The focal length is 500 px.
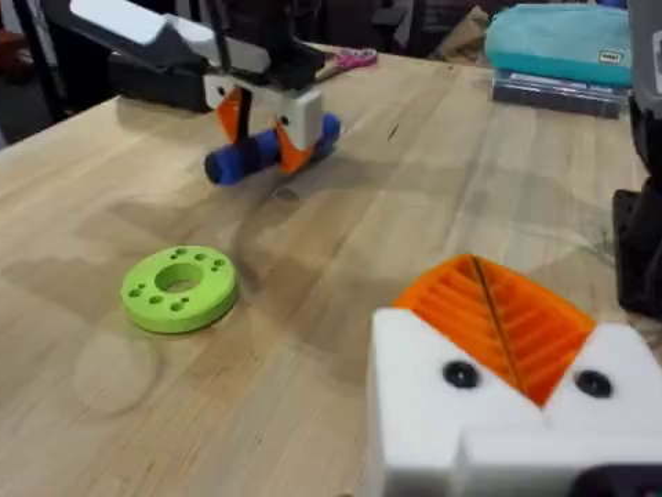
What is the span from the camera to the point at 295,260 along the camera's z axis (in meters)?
0.456

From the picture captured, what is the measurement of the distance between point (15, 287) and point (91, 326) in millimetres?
90

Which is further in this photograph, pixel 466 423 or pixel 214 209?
pixel 214 209

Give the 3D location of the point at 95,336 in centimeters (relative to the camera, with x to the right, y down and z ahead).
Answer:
(-17.6, 6.6, 38.4)

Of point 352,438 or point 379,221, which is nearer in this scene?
point 352,438

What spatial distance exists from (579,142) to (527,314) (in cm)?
60.3

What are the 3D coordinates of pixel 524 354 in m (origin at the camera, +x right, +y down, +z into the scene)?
(0.051, 0.028, 0.129)

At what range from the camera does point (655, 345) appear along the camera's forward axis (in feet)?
1.222

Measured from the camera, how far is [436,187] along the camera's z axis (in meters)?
0.561

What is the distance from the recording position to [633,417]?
0.333 feet

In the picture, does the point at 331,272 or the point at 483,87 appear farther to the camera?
the point at 483,87

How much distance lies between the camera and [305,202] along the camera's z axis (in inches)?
21.13

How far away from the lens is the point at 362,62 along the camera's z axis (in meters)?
0.903

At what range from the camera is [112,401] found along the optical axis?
337 mm

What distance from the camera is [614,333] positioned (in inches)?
4.93

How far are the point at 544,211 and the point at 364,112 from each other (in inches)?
12.50

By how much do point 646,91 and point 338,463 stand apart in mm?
338
